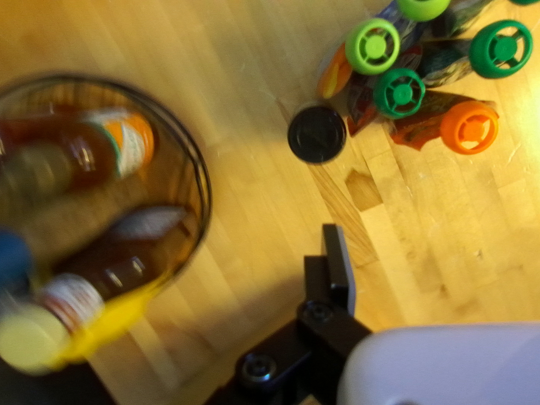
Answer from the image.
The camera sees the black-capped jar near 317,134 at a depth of 29.3 cm.
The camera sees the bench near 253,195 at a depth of 42.5 cm.
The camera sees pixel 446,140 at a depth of 24.3 cm.
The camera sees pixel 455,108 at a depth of 23.9 cm.
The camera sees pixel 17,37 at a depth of 39.5 cm.
